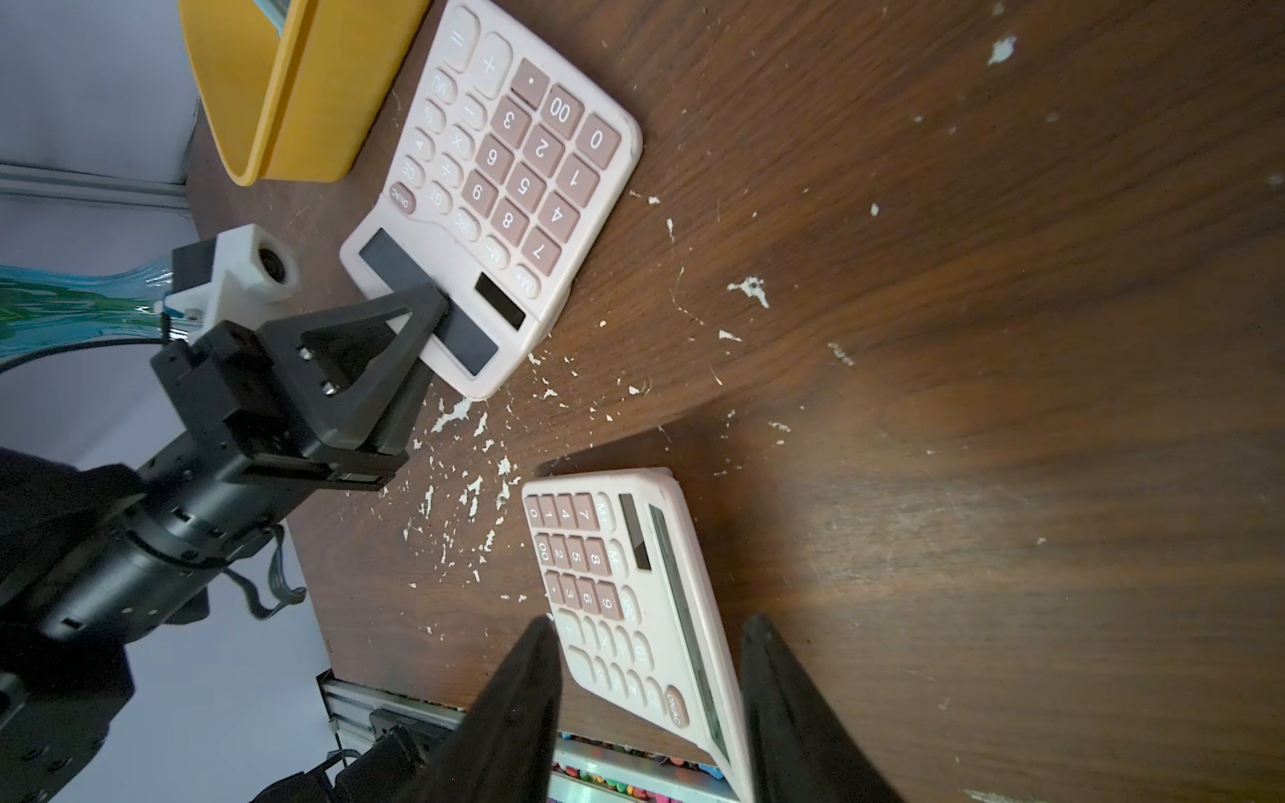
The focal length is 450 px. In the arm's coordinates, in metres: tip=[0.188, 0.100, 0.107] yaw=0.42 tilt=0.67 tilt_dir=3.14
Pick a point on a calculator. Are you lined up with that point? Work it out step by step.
Calculator: at (519, 146)
Going straight down, the gripper lands at: (800, 485)
Offset right in the image ≈ -0.132 m
Offset up in the image ≈ 0.130 m
Image right, in the arm's axes = (cos(yaw), sin(yaw)) = (cos(0.42), sin(0.42)) = (0.913, 0.408)
Image up, in the arm's axes = (-sin(yaw), cos(yaw)) = (-0.408, 0.913)
Move = offset right * image right + offset up * image up = -0.132 * (0.913, 0.408) + 0.130 * (-0.408, 0.913) = (-0.174, 0.065) m
Goal = tip + move = (0.188, 0.100) + (-0.174, 0.065) = (0.014, 0.165) m
Distance to move = sqrt((-0.174)^2 + 0.065^2) = 0.186 m
Lined up (within 0.02 m)? 0.186 >= 0.02, so no
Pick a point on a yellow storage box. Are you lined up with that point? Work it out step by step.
Yellow storage box: at (292, 93)
Going straight down, the gripper lands at: (800, 485)
Offset right in the image ≈ -0.283 m
Offset up in the image ≈ 0.171 m
Image right, in the arm's axes = (cos(yaw), sin(yaw)) = (cos(0.42), sin(0.42)) = (0.913, 0.408)
Image up, in the arm's axes = (-sin(yaw), cos(yaw)) = (-0.408, 0.913)
Move = offset right * image right + offset up * image up = -0.283 * (0.913, 0.408) + 0.171 * (-0.408, 0.913) = (-0.328, 0.041) m
Goal = tip + move = (0.188, 0.100) + (-0.328, 0.041) = (-0.140, 0.141) m
Distance to move = sqrt((-0.328)^2 + 0.041^2) = 0.331 m
Lined up (within 0.02 m)? 0.331 >= 0.02, so no
